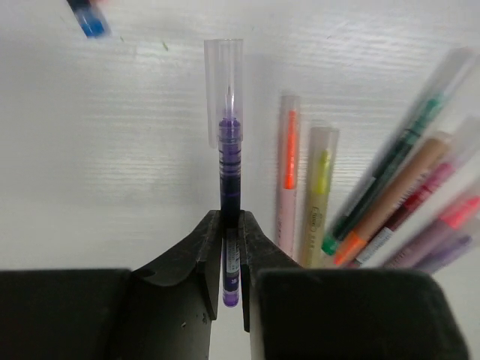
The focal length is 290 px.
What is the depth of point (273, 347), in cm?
2.9
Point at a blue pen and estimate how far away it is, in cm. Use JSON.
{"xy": [223, 54], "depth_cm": 15.0}
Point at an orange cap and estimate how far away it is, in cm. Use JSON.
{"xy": [352, 245], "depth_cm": 19.5}
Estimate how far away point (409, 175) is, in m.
0.179
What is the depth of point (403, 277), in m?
0.034
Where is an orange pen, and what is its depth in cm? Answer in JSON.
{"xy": [290, 103], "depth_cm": 16.4}
